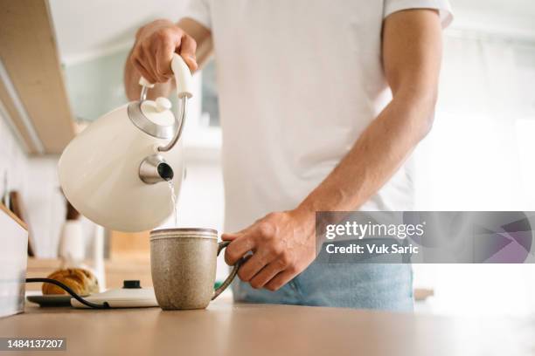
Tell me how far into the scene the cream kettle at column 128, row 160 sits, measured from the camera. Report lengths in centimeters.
Looking through the camera, the cream kettle at column 128, row 160 is about 115.1 cm away.
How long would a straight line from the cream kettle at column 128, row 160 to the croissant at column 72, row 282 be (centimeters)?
The distance of the cream kettle at column 128, row 160 from the croissant at column 72, row 282 is about 30.3 cm.
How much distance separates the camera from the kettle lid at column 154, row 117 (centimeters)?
In camera coordinates, the kettle lid at column 154, row 117 has a depth of 118.5 cm.
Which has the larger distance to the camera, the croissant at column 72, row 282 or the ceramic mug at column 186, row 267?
Out of the croissant at column 72, row 282 and the ceramic mug at column 186, row 267, the one further from the camera is the croissant.
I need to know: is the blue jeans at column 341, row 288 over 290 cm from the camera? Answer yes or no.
no
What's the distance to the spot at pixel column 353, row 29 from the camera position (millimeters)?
The camera is separated from the spot at pixel column 353, row 29 by 1496 mm.
